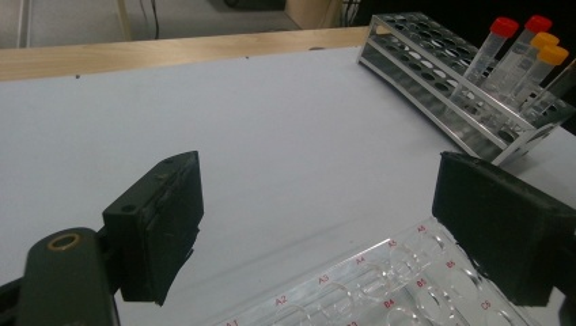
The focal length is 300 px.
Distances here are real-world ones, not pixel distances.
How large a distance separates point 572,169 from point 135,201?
0.505m

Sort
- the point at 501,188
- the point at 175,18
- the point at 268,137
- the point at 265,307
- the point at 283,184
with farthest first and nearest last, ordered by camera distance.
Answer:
1. the point at 175,18
2. the point at 268,137
3. the point at 283,184
4. the point at 265,307
5. the point at 501,188

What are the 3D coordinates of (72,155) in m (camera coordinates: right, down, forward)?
(-0.182, -0.006, 0.248)

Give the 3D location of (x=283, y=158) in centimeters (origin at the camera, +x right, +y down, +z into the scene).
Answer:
(-0.5, -0.5, 29.3)

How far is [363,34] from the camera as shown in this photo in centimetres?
58.2

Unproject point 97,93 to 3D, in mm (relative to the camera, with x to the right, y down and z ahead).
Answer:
(-198, -73, 304)

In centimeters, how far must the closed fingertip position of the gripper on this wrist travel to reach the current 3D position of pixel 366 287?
7.2

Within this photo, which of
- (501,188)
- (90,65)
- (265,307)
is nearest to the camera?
(501,188)

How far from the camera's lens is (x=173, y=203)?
2.95 inches

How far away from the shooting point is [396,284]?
0.152 m

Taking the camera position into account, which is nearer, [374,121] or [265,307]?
[265,307]

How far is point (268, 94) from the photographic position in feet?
1.178

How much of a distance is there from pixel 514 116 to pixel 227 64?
1.085 ft

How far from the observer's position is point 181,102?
0.319 meters

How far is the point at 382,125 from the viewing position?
14.23 inches

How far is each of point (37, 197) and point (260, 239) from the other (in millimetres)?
169

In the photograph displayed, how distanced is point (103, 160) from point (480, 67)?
0.385 metres

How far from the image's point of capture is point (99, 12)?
68.90 inches

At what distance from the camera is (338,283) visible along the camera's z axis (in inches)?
5.78

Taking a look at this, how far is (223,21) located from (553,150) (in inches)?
79.12

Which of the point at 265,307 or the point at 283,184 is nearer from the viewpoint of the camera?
the point at 265,307

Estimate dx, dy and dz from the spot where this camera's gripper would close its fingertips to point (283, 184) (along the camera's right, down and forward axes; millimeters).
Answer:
(-14, 12, 158)

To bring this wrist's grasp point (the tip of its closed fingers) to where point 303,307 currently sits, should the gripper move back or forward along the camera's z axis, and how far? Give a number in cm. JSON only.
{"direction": "forward", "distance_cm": 2.3}

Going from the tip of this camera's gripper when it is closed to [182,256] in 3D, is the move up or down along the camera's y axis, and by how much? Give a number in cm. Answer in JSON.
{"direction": "down", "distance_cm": 1.8}

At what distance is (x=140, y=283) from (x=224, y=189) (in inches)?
7.44

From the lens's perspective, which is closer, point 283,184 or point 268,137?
point 283,184

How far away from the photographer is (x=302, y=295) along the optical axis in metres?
0.140
